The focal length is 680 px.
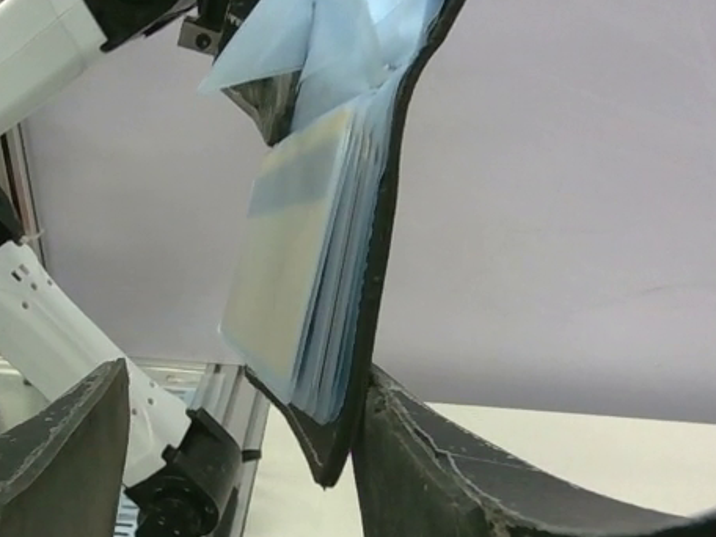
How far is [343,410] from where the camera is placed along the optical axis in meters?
0.135

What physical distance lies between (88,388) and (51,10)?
297 millimetres

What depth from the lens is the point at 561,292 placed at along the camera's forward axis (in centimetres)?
78.6

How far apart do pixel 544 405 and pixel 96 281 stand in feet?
1.838

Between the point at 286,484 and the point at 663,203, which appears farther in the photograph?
the point at 663,203

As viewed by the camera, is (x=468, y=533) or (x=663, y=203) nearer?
(x=468, y=533)

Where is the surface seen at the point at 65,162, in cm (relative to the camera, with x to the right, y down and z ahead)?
(-33.1, -12.1, 72.9)

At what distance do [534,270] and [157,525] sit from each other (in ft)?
1.580

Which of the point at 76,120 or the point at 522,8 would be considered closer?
the point at 522,8

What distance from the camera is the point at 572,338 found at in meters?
0.809

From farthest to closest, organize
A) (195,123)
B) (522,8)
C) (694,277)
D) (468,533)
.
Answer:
(694,277), (195,123), (522,8), (468,533)

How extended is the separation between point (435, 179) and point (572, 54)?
0.549ft

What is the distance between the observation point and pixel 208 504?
0.482m

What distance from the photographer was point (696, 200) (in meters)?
0.736

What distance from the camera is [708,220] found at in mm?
745

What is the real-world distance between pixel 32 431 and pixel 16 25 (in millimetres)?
327

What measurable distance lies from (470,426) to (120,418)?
0.680 metres

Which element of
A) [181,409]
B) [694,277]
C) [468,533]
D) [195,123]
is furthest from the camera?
[694,277]

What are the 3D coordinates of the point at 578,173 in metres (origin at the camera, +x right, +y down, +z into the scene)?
(0.215, -0.094, 0.726)

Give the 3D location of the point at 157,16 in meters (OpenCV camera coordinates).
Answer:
(-0.101, -0.127, 0.334)

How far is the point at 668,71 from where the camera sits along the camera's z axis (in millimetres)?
681

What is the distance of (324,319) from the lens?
0.136 meters

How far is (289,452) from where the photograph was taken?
0.709 meters
